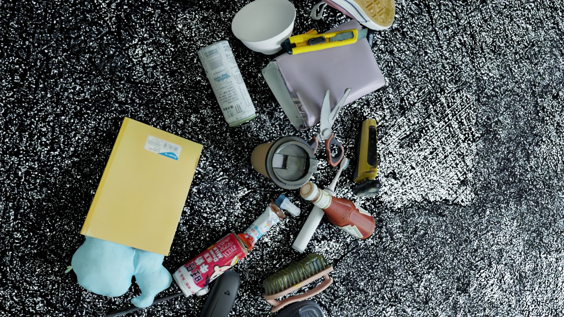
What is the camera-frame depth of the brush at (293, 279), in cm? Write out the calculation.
Edge pixels: (265, 299), (331, 265)
Physical size across the line of sight ~ 14.9 cm
Size in pixels = sqrt((331 - 265)**2 + (299 - 265)**2) = 74 px
Focal length ~ 400 px
Depth = focal length * physical size / size in pixels = 400 * 14.9 / 74 = 80.5 cm
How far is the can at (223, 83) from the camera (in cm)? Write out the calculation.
Edge pixels: (211, 44), (243, 122)
Physical size across the line of sight ~ 15.4 cm
Size in pixels = sqrt((243 - 211)**2 + (122 - 44)**2) = 84 px
Depth = focal length * physical size / size in pixels = 400 * 15.4 / 84 = 73.3 cm
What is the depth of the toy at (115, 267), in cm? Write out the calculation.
Edge pixels: (71, 260), (169, 285)
Physical size across the line of sight ~ 17.1 cm
Size in pixels = sqrt((169 - 71)**2 + (285 - 260)**2) = 101 px
Depth = focal length * physical size / size in pixels = 400 * 17.1 / 101 = 67.7 cm
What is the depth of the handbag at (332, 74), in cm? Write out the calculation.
Edge pixels: (276, 99), (370, 45)
Physical size across the line of sight ~ 21.0 cm
Size in pixels = sqrt((370 - 276)**2 + (99 - 45)**2) = 108 px
Depth = focal length * physical size / size in pixels = 400 * 21.0 / 108 = 77.8 cm
